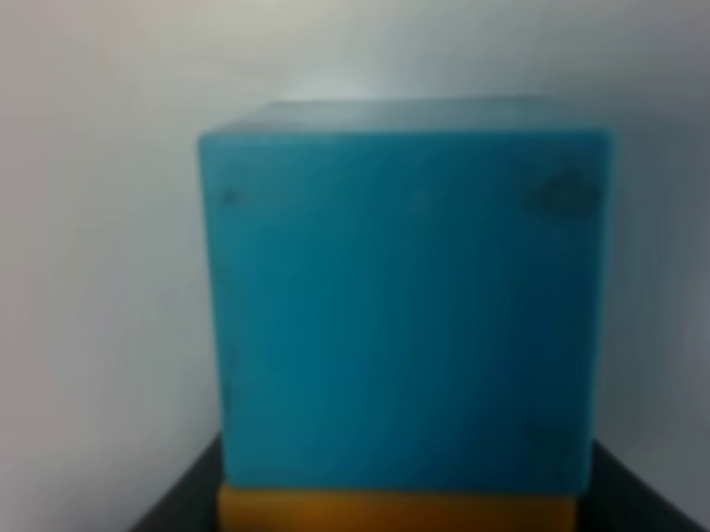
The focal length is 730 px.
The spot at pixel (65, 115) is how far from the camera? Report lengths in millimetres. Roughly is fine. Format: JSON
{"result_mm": 119}
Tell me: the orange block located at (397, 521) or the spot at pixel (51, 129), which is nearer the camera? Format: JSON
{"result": "orange block located at (397, 521)"}
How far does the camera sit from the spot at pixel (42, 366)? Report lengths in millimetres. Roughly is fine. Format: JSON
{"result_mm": 131}
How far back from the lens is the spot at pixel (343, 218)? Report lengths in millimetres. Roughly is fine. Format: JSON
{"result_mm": 79}
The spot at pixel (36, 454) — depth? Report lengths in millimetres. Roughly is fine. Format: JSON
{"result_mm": 137}
